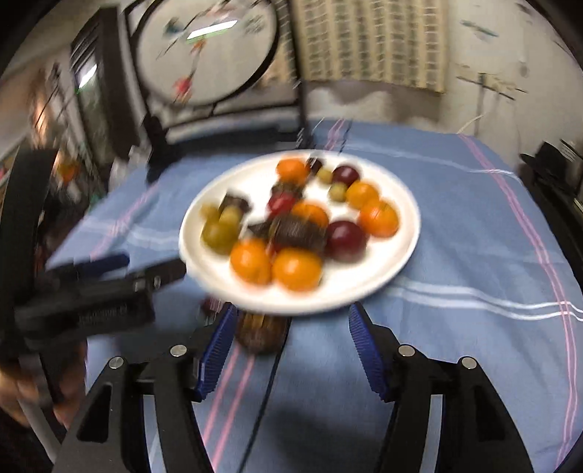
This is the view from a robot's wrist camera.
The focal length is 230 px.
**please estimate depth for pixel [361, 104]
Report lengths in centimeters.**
About 86.4 centimeters.

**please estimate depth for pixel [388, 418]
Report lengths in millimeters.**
About 106 millimeters from the camera.

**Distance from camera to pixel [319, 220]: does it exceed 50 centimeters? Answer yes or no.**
No.

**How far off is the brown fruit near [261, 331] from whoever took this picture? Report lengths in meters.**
It's roughly 0.150 meters from the lens.

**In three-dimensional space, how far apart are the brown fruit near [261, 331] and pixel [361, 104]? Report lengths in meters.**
~1.029 meters

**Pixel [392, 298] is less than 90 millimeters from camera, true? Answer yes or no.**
No.

